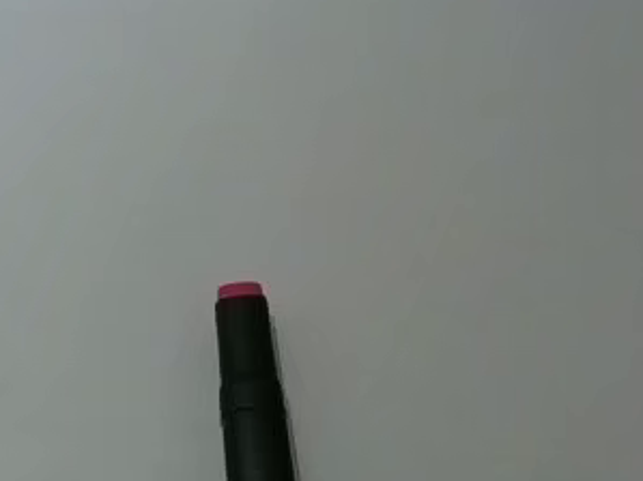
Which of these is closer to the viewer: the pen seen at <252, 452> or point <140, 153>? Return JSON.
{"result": "pen seen at <252, 452>"}
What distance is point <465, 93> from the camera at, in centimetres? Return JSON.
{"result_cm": 30}
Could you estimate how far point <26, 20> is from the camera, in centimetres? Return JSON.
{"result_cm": 31}
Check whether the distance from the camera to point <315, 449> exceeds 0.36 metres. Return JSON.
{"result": false}
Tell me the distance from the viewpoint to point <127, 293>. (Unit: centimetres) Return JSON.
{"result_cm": 24}
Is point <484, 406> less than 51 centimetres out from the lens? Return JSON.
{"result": true}
